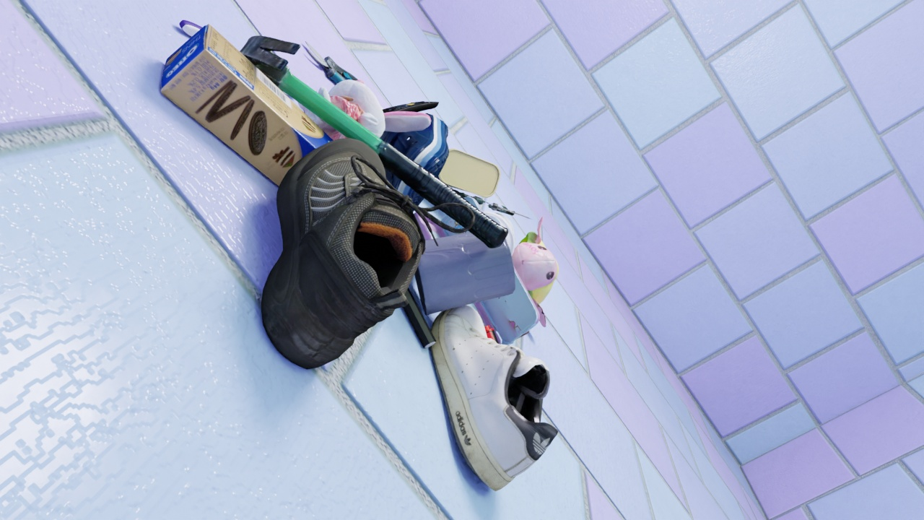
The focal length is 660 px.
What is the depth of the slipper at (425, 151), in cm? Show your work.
Edge pixels: (416, 111), (416, 204)
Actual span across the view ≈ 13.1 cm
Span in the image = 204 - 111 = 93 px
Depth = focal length · actual span / span in the image = 660 · 13.1 / 93 = 93.0 cm
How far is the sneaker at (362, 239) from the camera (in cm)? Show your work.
Edge pixels: (272, 343), (416, 204)
Actual span across the view ≈ 16.0 cm
Span in the image = √((416 - 272)² + (343 - 204)²) = 200 px
Depth = focal length · actual span / span in the image = 660 · 16.0 / 200 = 52.8 cm
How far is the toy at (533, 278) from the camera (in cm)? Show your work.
Edge pixels: (539, 219), (545, 326)
Actual span across the view ≈ 18.4 cm
Span in the image = √((545 - 539)² + (326 - 219)²) = 107 px
Depth = focal length · actual span / span in the image = 660 · 18.4 / 107 = 113.5 cm
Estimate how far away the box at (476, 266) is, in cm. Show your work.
Edge pixels: (502, 207), (503, 344)
Actual span across the view ≈ 18.4 cm
Span in the image = √((503 - 502)² + (344 - 207)²) = 137 px
Depth = focal length · actual span / span in the image = 660 · 18.4 / 137 = 88.6 cm
